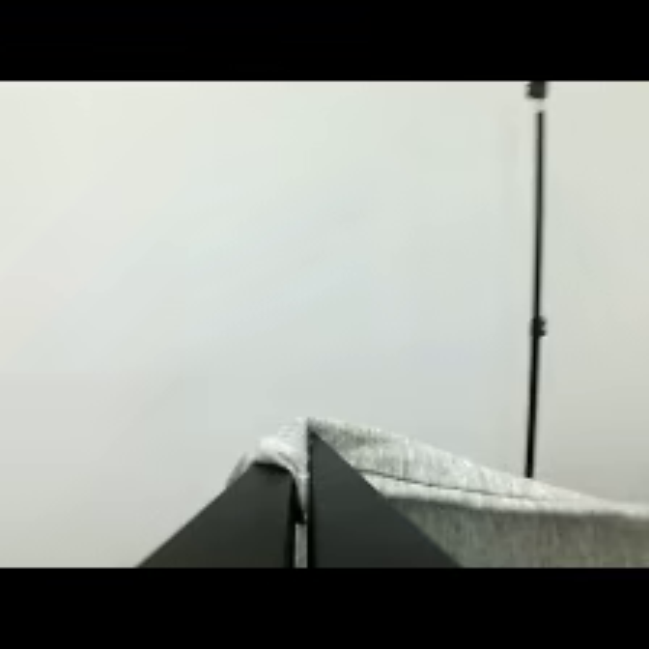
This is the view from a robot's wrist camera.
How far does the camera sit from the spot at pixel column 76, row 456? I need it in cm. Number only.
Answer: 49.0
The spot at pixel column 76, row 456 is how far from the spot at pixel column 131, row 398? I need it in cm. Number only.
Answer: 5.8
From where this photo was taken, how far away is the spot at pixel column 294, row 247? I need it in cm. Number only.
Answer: 47.0
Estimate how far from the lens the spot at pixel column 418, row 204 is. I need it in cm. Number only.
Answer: 46.8
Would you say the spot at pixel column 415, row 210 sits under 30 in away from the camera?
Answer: yes
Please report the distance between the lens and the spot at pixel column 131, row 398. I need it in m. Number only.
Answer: 0.483
